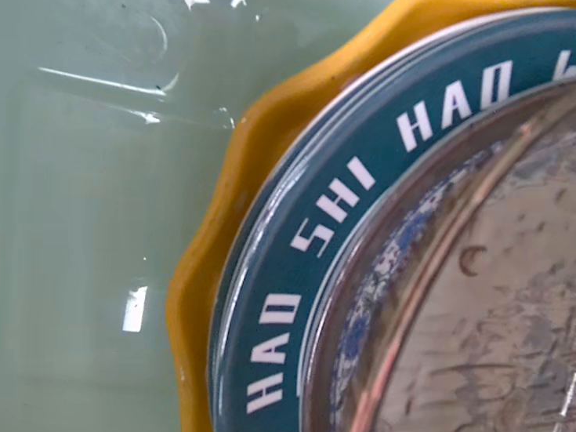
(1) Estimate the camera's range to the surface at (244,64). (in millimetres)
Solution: 152 millimetres or so.
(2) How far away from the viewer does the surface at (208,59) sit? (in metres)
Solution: Maybe 0.151 metres.
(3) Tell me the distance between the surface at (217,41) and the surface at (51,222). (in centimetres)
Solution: Close to 6.7 centimetres.
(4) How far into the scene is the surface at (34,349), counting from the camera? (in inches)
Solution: Somewhere near 6.4 inches.
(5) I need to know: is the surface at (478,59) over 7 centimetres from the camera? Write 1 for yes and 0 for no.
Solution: 1
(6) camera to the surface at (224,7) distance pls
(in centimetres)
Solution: Estimated at 14.8 centimetres.
